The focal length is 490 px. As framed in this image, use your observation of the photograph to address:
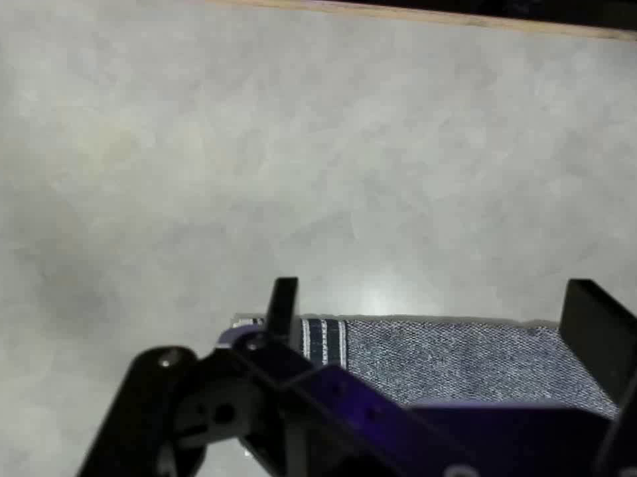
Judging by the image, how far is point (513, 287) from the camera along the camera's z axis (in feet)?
1.803

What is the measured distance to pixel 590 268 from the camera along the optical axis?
560 millimetres

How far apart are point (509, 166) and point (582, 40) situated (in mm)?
152

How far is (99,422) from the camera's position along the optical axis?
511mm

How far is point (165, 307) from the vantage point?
0.496 metres

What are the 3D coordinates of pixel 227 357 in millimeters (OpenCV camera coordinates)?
(-21, 28, 116)

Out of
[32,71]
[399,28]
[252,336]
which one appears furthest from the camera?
[399,28]

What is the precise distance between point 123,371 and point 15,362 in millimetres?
98

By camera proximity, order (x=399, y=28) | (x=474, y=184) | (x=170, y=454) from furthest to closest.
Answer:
(x=474, y=184) > (x=399, y=28) > (x=170, y=454)

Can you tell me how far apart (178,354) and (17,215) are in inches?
16.88

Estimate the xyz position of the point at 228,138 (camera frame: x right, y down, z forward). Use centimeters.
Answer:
(-8.6, -9.6, 47.2)

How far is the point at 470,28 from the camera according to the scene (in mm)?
486

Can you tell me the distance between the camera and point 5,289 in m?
0.472

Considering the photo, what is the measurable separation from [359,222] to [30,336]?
339 millimetres

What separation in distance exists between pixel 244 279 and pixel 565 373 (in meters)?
0.381

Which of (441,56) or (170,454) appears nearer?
(170,454)

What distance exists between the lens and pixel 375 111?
48.8 cm

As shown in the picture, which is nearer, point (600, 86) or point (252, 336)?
point (252, 336)

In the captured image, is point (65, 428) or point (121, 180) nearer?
point (121, 180)

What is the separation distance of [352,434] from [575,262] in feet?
1.842

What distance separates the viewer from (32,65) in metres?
0.438

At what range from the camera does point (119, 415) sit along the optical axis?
0.302ft

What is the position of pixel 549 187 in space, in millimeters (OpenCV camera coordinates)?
(259, -57, 533)
